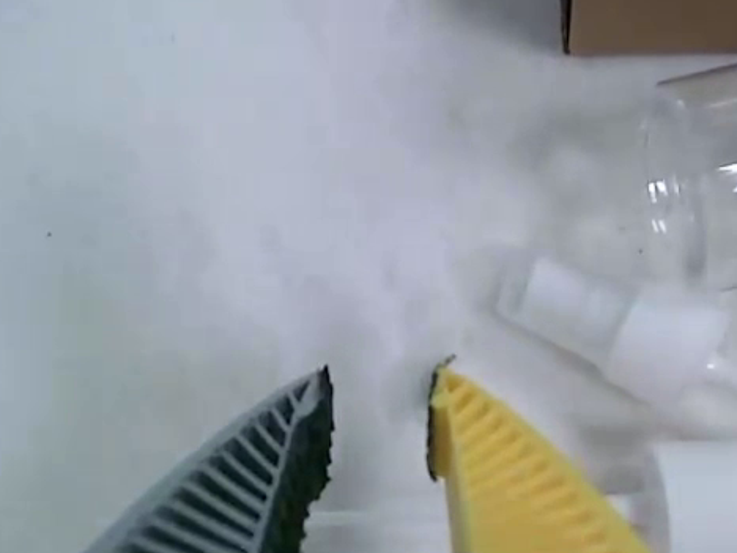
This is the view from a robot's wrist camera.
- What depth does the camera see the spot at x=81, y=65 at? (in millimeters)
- 226 mm.
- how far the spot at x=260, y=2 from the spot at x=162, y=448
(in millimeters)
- 132 mm.
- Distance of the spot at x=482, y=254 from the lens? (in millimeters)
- 171 mm.
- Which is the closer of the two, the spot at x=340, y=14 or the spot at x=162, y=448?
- The spot at x=162, y=448.
